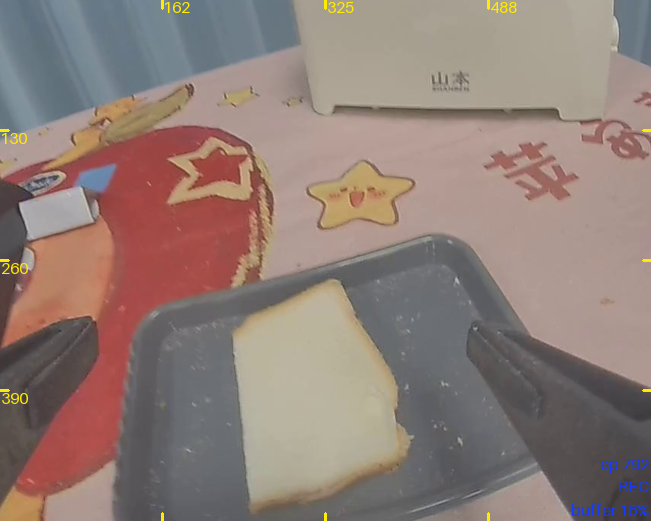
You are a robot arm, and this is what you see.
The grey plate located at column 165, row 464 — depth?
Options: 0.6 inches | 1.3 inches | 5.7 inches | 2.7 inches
5.7 inches
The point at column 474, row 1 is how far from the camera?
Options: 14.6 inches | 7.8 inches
7.8 inches
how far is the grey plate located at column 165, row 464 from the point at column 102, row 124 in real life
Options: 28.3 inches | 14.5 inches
14.5 inches
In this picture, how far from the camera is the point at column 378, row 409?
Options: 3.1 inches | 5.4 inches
5.4 inches
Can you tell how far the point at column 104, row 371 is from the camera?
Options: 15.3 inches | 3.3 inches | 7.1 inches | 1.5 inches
7.1 inches
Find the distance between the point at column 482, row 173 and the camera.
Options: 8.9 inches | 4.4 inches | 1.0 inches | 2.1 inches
8.9 inches
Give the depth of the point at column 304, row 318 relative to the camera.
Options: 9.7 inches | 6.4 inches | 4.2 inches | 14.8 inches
6.4 inches
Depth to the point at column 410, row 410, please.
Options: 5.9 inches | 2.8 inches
5.9 inches
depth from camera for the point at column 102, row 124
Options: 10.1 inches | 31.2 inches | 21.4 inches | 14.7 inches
14.7 inches
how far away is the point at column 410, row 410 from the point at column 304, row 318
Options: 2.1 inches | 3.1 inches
2.1 inches
